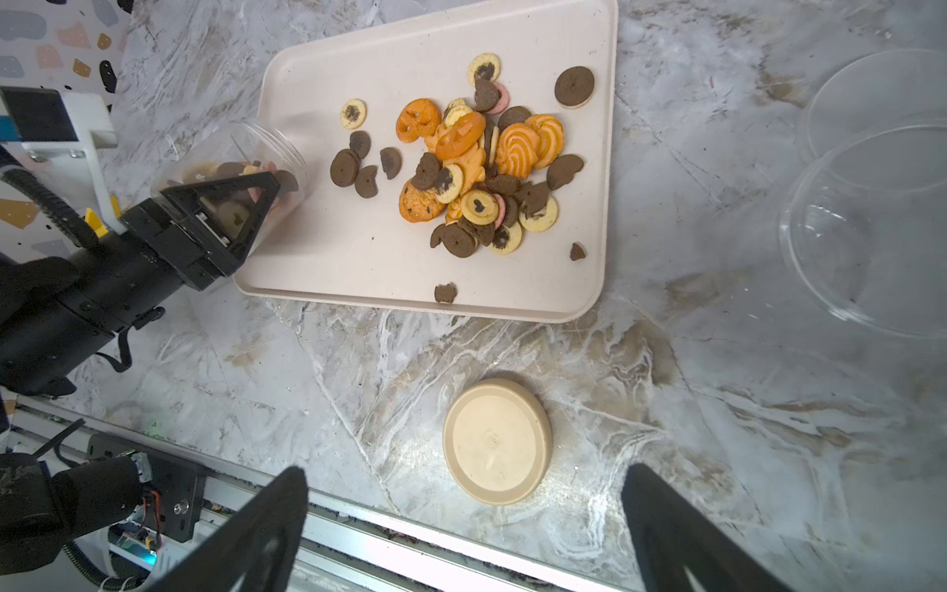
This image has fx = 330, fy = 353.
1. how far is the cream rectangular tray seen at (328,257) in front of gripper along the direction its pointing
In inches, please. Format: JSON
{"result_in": 10.0}
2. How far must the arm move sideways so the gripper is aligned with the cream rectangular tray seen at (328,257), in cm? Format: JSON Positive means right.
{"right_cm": -14.2}
